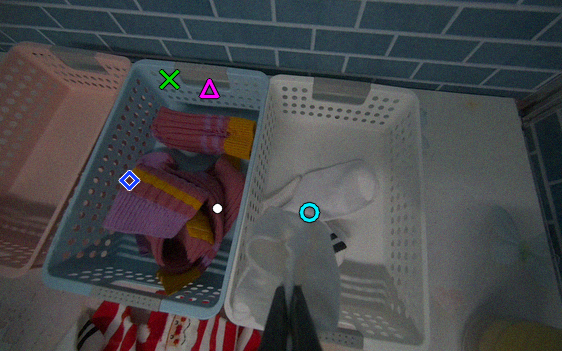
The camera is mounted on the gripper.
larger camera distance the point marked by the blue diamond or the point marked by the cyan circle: The point marked by the cyan circle.
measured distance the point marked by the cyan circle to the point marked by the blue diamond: 22.9 cm.
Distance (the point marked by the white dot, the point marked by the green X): 21.4 cm.
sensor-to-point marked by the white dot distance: 27.1 cm.
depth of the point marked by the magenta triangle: 32.6 cm.
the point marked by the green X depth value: 31.7 cm.
